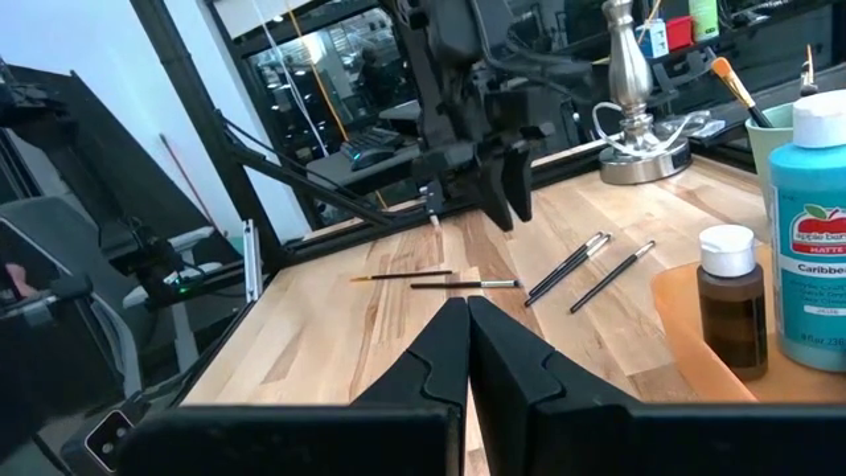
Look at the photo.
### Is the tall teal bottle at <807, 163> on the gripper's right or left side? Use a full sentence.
To line up with the tall teal bottle at <807, 163>, the gripper must shift right.

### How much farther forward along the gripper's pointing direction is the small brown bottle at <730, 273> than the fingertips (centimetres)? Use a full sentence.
Along the tool axis, the small brown bottle at <730, 273> sits beyond the tool tip by 12.8 centimetres.

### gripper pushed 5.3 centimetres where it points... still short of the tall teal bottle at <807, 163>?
Yes

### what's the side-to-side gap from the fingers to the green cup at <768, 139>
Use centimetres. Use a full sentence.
To be in line with the green cup at <768, 139>, the fingertips should slide 27.5 centimetres right.

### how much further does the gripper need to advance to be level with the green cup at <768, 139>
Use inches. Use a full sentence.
The forward distance from the fingertips along the approach axis to the green cup at <768, 139> is 10.7 inches.

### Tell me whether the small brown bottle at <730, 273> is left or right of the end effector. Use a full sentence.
Horizontally, the small brown bottle at <730, 273> is offset from the gripper to the right.

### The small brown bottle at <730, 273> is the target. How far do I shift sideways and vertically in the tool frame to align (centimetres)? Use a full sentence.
The alignment correction needed for the small brown bottle at <730, 273> in the end effector's frame is 16.2 centimetres right and 5.0 centimetres down.

